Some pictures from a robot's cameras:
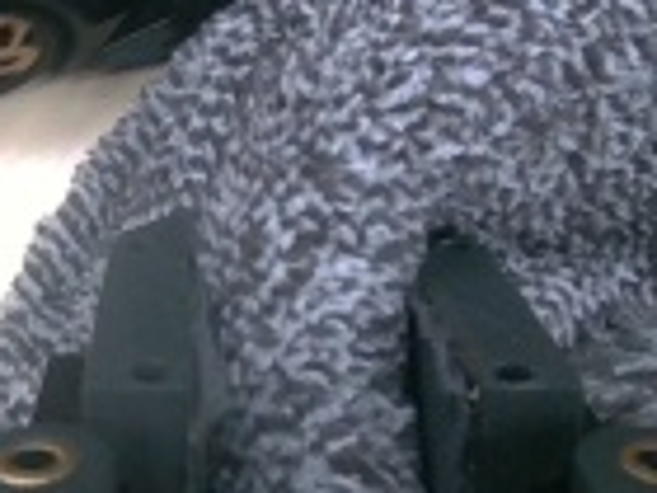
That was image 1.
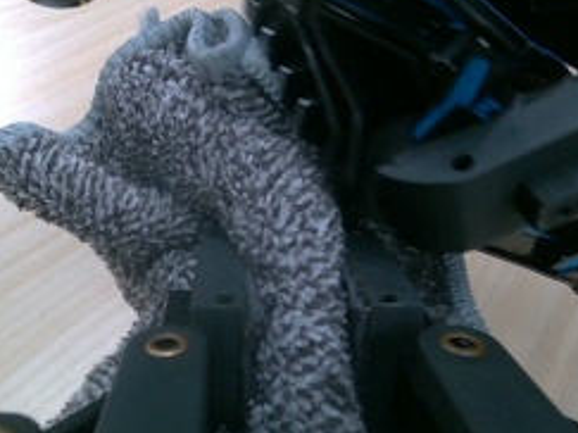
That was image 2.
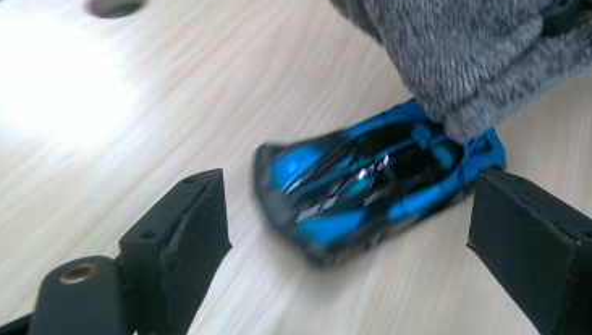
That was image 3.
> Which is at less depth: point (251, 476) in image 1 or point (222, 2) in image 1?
Point (251, 476) in image 1.
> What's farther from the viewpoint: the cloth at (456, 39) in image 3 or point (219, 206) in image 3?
The cloth at (456, 39) in image 3.
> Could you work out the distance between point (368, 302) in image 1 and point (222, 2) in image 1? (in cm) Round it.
Around 6cm.
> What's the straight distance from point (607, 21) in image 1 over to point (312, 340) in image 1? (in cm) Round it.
Around 4cm.
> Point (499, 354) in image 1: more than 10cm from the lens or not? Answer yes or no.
No.
